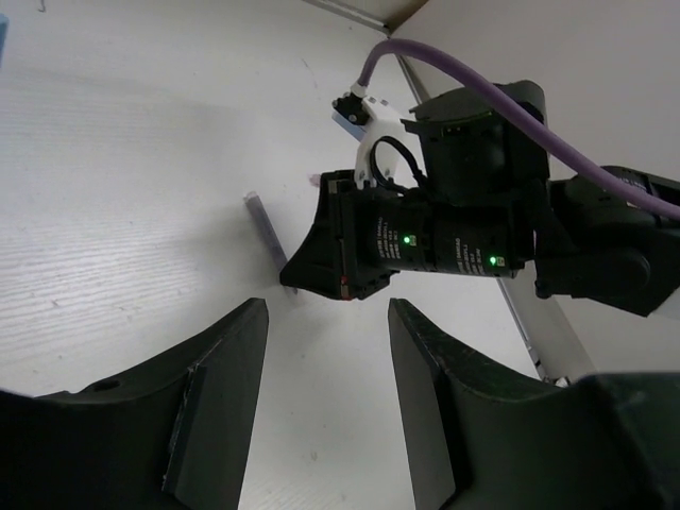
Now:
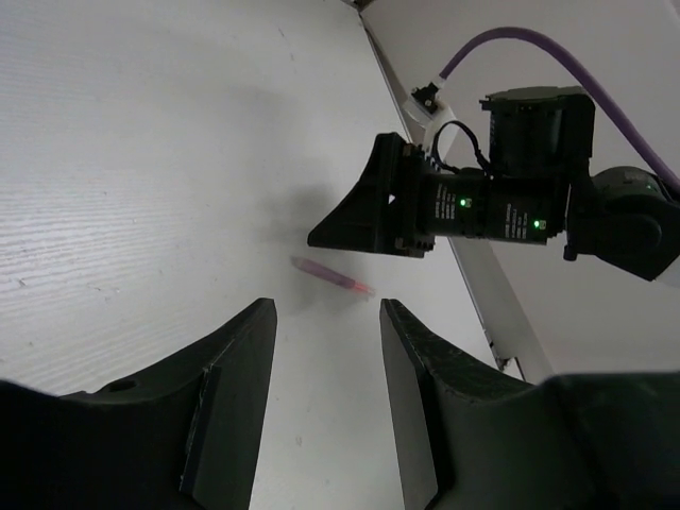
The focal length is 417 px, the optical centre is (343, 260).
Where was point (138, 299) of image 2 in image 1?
[158, 317]
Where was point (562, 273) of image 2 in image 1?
hidden
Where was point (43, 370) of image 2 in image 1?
[69, 380]
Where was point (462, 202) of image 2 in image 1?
moved
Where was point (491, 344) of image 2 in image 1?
[537, 363]
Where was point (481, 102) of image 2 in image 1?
moved
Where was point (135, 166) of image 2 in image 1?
[159, 197]
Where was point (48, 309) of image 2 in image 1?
[76, 327]
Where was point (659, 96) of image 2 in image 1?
out of view
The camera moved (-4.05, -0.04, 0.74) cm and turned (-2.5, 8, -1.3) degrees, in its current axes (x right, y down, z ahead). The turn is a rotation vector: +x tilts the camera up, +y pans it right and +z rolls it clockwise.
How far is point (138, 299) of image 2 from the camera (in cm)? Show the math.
Same point in image 1: (158, 317)
Lens distortion: small
Without the rotation = (158, 317) rotated by (2.5, -8, 1.3) degrees = (83, 297)
Disparity in x = 83 − 138 = -55 px
Pixels from centre = 83 − 343 = -260 px
Depth = (focal length × move right − pixels from centre × move ahead) ÷ disparity = (417 × (-4.05) − (-260) × 0.74) ÷ (-55) = (-1688.85 − (-192.4)) ÷ (-55) = -1496.45 ÷ (-55) = 27.2 cm
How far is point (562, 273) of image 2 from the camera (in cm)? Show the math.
Same point in image 1: hidden, so can't triangulate
Estimated depth ≈ 72.2 cm
